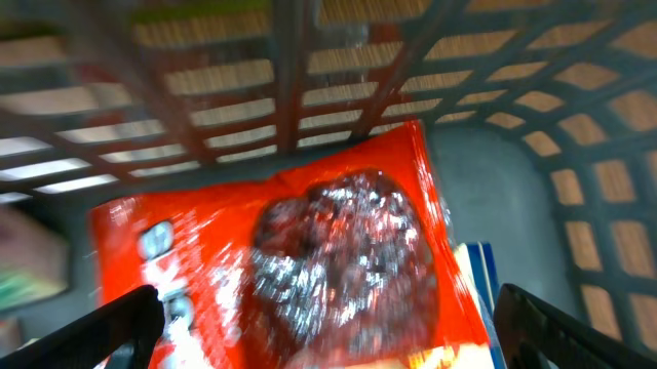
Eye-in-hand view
How far is the surface at (588, 349) from me, looking through this camera?
0.062 m
How far is the surface at (231, 139) from me, looking through this camera?
0.127 m
How far is the surface at (43, 346) from me, looking through this camera?
0.061 m
How far is the surface at (165, 110) from me, looking through this camera?
0.095 m
How far is the surface at (69, 261) from me, looking through this camera?
0.155 m
